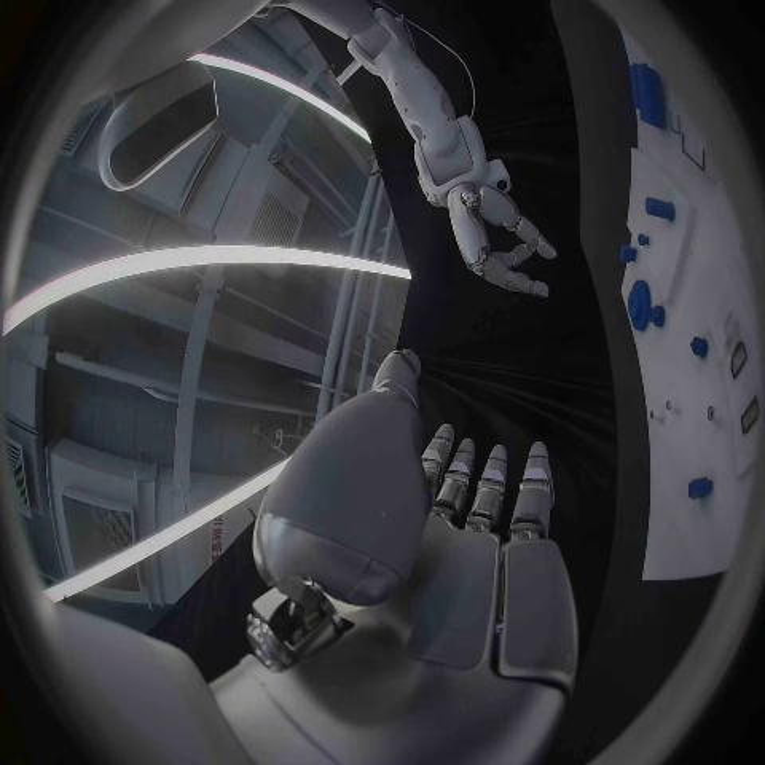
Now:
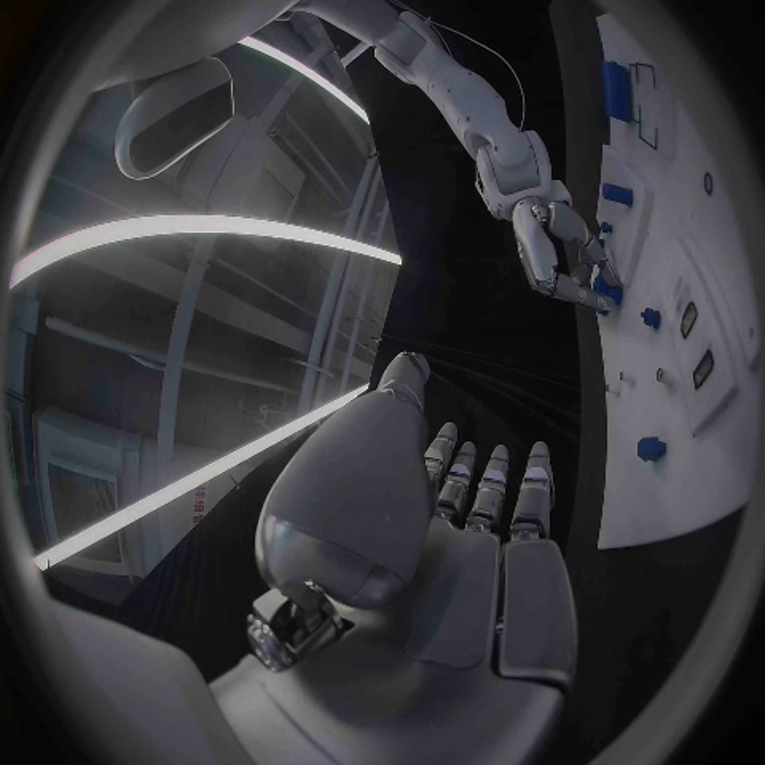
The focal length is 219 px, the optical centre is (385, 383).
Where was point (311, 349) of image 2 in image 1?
[324, 371]
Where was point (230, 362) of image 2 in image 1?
[243, 389]
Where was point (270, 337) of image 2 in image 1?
[282, 362]
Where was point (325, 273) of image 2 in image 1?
[335, 294]
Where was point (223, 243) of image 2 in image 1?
[232, 271]
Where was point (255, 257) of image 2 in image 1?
[264, 283]
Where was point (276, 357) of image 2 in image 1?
[289, 382]
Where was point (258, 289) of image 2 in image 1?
[269, 315]
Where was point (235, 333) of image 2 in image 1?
[247, 361]
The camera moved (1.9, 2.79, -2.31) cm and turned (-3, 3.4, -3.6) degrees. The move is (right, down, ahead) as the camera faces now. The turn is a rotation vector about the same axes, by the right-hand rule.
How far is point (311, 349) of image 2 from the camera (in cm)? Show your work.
In image 1: (324, 371)
Lens distortion: small
Without the rotation = (324, 371) rotated by (3, -3.4, 3.6) degrees = (311, 355)
Disparity in y = 355 - 349 = 6 px, too small to triangulate
Depth by eye ≈ 239.6 cm
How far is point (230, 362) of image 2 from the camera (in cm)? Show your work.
In image 1: (243, 389)
Lens distortion: too large to triangulate
Depth by eye ≈ 182.8 cm
